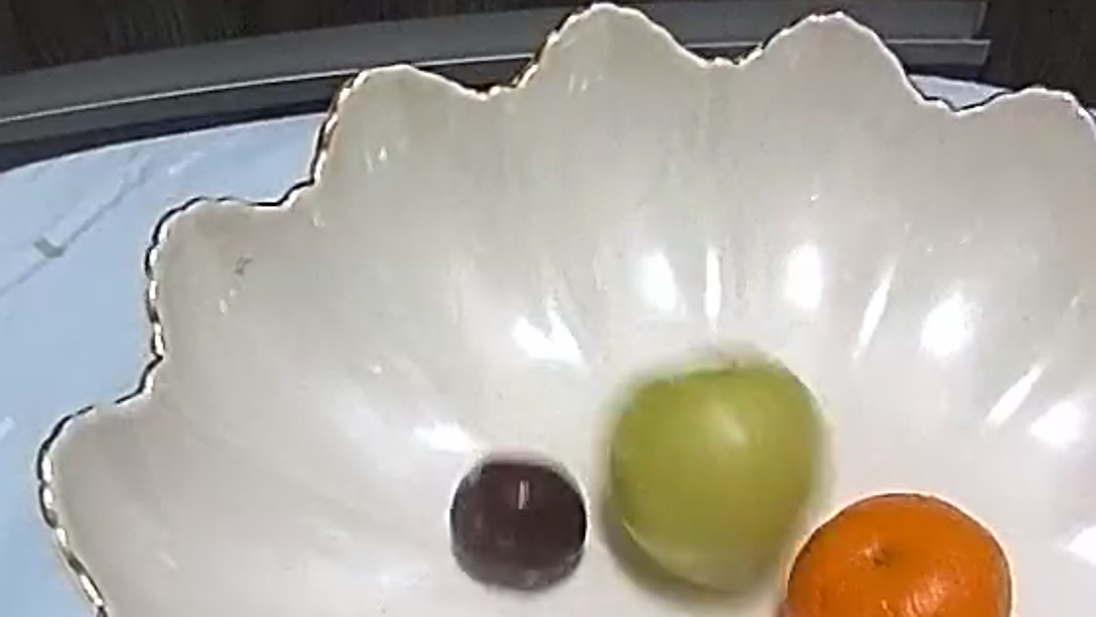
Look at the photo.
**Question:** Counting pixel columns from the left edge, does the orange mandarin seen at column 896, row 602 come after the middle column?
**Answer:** yes

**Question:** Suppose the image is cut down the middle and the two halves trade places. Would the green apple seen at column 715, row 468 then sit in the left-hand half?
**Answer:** yes

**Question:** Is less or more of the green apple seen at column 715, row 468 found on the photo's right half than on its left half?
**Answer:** more

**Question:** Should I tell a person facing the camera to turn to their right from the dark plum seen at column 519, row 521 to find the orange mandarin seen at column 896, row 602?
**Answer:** no

